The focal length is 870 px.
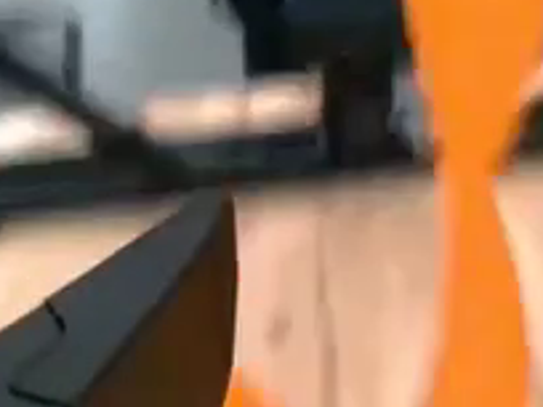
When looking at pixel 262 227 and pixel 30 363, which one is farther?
pixel 262 227

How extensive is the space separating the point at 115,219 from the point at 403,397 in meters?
0.27

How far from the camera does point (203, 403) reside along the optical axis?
0.09 m

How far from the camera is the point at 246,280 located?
0.54 m

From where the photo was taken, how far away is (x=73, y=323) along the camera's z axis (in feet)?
0.24

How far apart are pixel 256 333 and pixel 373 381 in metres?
0.08

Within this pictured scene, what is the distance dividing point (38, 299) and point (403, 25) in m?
0.29

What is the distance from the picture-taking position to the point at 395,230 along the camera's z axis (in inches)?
22.32

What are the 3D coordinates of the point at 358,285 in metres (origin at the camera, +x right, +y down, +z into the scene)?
(0.053, 0.048, 0.519)

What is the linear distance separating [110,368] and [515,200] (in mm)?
541

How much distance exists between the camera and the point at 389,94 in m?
0.60

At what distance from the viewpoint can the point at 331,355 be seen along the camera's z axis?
472 millimetres

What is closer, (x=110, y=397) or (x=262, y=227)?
(x=110, y=397)

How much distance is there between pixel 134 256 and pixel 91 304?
1.1 cm

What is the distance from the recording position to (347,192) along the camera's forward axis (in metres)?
0.61

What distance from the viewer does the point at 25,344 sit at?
0.07m

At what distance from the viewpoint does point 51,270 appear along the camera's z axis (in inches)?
22.66

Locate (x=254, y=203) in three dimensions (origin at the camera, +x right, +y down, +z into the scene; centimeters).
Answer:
(-1.1, -0.1, 61.6)

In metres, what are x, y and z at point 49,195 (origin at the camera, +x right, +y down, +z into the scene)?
(-0.156, -0.007, 0.634)
